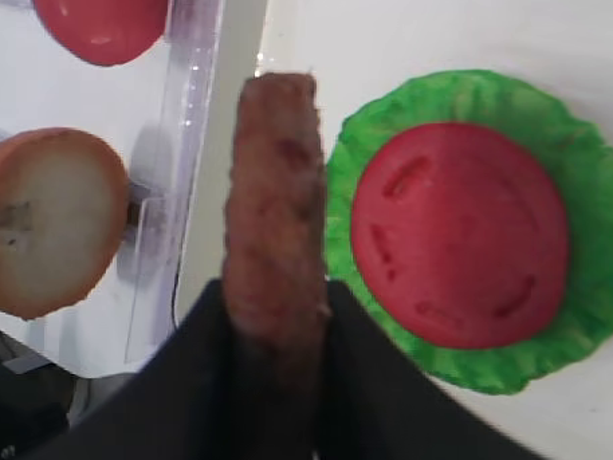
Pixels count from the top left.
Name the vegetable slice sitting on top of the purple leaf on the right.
The leaf is green; a tomato slice is on it.
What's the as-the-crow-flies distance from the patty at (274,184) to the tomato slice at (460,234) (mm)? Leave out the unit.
153
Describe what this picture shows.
A dark gripper holds a brown patty-like piece edge-on above a pale surface, with a red tomato slice on green lettuce to the right and a bun-like piece and another red round item in a clear-edged container to the left.
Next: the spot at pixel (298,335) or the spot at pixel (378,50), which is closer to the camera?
spot at pixel (298,335)
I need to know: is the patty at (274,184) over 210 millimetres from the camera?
no
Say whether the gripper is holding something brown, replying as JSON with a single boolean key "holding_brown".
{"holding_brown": true}
